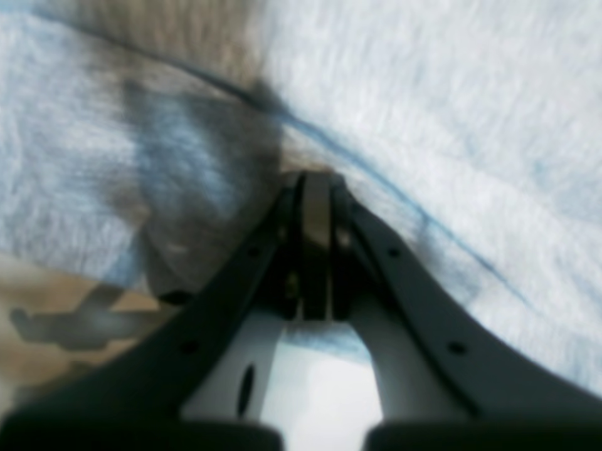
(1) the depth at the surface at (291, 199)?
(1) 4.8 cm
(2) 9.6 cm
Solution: 2
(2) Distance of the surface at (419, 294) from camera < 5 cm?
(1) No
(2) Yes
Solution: 1
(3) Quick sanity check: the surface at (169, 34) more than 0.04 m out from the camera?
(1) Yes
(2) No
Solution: 1
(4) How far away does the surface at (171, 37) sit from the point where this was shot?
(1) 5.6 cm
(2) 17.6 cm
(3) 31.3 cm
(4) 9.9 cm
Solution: 4
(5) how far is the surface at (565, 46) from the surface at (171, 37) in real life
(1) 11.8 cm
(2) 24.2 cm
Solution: 1
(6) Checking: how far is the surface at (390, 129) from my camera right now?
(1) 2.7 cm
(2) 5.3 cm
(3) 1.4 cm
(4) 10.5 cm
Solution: 4
